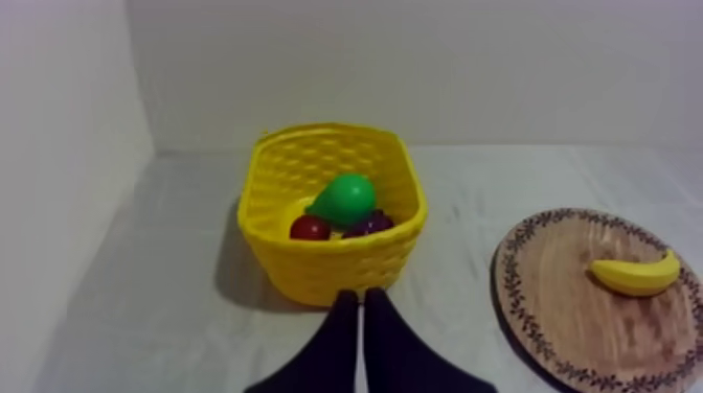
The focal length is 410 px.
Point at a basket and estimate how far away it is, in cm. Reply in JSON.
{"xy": [333, 266], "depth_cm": 35.7}
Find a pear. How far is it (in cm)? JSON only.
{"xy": [343, 198], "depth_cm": 48.5}
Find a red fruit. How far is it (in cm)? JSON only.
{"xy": [310, 227], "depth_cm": 46.7}
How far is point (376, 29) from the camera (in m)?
0.591
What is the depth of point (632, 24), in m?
0.569
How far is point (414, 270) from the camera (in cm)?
46.2
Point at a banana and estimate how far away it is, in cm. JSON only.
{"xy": [634, 275], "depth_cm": 38.5}
